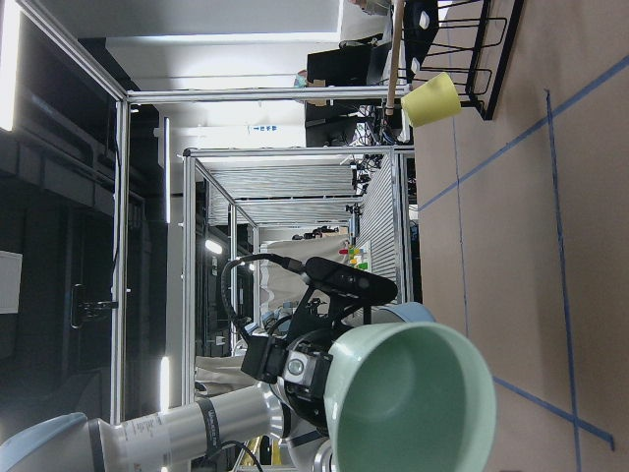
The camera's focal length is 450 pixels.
Q1. How far away from the viewer does the surface at column 118, row 151 sit?
Options: 88 cm | 35 cm | 56 cm | 140 cm
A1. 140 cm

Q2. Check: the surface at column 395, row 190 nearer than 470 cm to camera?
Options: No | Yes
A2. Yes

Q3. I want to know how far the surface at column 140, row 441 is from the camera.
Options: 115 cm | 55 cm
A3. 55 cm

Q4. Is the surface at column 524, row 237 located more distant from the camera compared to the surface at column 461, row 30?
Options: No | Yes
A4. No

